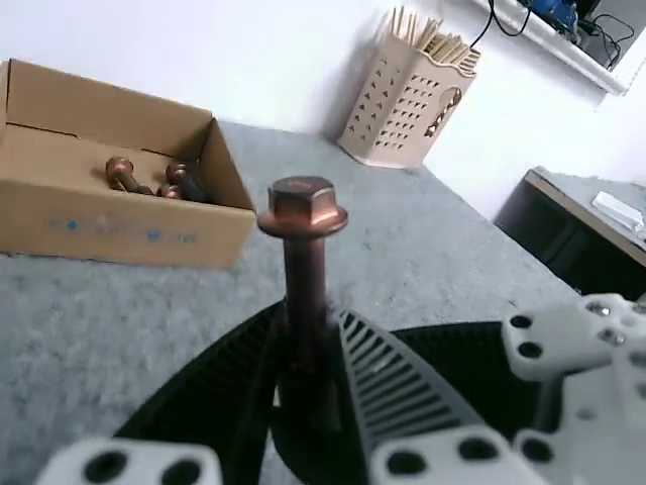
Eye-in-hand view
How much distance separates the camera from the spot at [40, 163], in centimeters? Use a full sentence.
The camera sees the spot at [40, 163] at a depth of 32.2 centimeters.

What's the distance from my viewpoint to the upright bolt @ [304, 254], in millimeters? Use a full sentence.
From the lens, the upright bolt @ [304, 254] is about 104 millimeters away.

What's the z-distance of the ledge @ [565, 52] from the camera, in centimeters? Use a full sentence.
The distance between the lens and the ledge @ [565, 52] is 80.4 centimeters.

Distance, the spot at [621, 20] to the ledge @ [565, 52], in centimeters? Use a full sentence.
The 3D distance between the spot at [621, 20] and the ledge @ [565, 52] comes to 26.5 centimeters.

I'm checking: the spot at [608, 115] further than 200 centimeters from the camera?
No

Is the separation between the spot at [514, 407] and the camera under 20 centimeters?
Yes

